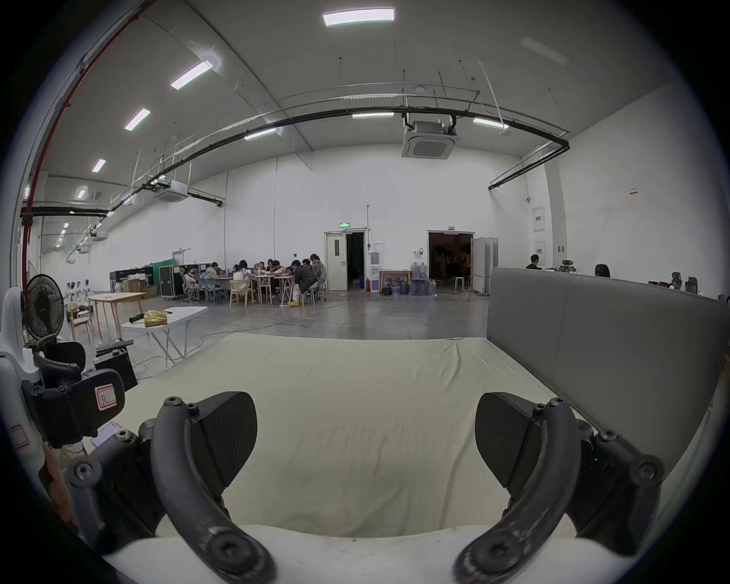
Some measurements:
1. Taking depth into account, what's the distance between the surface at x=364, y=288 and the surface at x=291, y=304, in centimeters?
303.6
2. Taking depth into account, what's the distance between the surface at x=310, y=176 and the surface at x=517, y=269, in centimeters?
730.4
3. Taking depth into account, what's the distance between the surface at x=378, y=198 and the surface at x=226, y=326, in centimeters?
569.4
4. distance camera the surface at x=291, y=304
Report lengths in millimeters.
4981
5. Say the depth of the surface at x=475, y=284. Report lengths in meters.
6.436
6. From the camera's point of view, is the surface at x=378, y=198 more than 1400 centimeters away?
No.
